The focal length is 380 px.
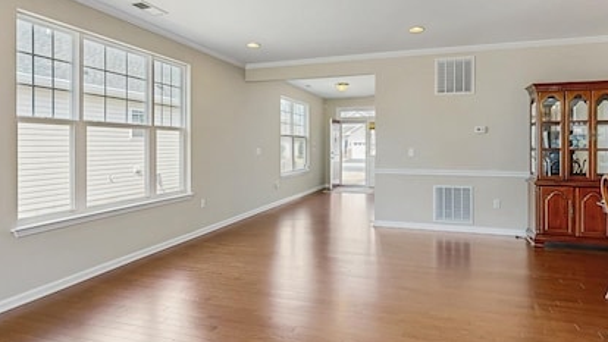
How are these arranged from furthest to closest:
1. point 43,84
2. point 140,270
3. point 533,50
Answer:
point 533,50
point 140,270
point 43,84

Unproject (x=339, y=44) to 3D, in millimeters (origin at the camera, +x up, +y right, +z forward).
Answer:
(1724, 500, 4968)

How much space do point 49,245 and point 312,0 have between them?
3164 millimetres

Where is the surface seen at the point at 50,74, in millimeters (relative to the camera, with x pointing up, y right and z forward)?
(862, -2204, 3391)

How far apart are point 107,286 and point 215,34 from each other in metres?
2.96

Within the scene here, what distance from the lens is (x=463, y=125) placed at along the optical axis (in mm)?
5179

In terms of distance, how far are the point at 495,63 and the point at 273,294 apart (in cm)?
416

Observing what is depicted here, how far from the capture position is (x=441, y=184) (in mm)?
5366

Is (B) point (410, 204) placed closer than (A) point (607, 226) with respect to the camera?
No

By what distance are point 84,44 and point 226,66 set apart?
7.55ft

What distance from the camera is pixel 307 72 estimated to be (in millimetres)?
5794

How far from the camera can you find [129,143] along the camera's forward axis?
4.28 metres

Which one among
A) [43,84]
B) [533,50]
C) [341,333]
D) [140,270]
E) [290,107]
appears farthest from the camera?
[290,107]

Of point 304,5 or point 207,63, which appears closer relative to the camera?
point 304,5

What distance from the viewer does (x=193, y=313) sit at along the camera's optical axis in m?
2.94

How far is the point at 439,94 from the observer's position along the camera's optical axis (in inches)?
206

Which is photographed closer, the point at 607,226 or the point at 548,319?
the point at 548,319

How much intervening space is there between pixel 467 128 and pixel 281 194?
4004 millimetres

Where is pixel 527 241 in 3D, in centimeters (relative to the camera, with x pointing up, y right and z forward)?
(-89, 286, 470)

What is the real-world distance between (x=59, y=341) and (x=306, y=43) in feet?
12.9

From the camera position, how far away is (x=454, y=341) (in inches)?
95.7

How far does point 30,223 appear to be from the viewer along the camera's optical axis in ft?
10.7

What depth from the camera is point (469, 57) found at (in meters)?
5.02
